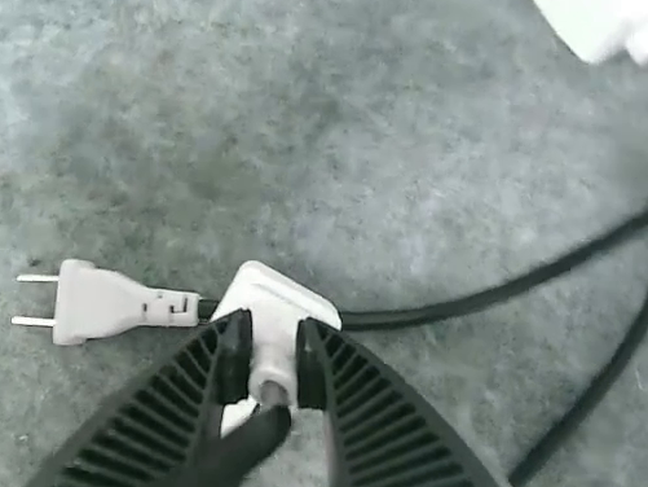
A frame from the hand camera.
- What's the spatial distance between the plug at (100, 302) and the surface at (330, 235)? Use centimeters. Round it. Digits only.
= 7
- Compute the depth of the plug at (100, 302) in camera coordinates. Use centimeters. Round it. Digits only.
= 16
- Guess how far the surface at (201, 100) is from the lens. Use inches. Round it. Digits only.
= 7
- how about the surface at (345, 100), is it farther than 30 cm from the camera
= no
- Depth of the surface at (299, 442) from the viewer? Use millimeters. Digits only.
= 159
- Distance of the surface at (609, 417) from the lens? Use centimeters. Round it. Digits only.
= 15
